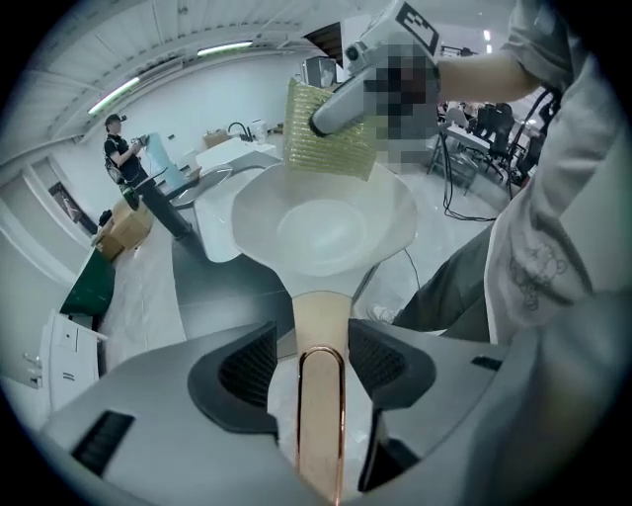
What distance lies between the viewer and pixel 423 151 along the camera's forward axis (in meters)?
1.89

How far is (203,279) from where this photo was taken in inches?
10.74

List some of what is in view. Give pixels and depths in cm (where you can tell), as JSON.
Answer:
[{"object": "person", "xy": [122, 159]}, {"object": "scrubber", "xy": [328, 157], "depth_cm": 14.3}]

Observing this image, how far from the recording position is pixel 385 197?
26.2 centimetres

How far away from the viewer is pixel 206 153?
1.72 metres

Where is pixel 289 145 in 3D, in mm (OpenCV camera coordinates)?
(-24, -101, 128)

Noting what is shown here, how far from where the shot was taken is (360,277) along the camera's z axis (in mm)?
149

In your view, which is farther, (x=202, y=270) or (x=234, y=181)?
(x=234, y=181)

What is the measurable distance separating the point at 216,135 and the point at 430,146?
4.85m

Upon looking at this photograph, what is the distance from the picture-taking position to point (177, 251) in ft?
1.03

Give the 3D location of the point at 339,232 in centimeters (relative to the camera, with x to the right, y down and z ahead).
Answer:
(4.9, -3.3, 29.6)

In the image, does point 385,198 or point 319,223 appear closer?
point 385,198

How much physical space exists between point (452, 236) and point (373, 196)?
153.1cm

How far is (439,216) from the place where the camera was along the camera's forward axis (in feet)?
4.36

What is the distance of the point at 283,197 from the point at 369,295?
2.971 ft

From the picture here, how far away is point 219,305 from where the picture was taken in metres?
0.24

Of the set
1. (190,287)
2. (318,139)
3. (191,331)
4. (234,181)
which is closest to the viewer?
(318,139)

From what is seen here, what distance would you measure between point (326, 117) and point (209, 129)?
533.0 cm
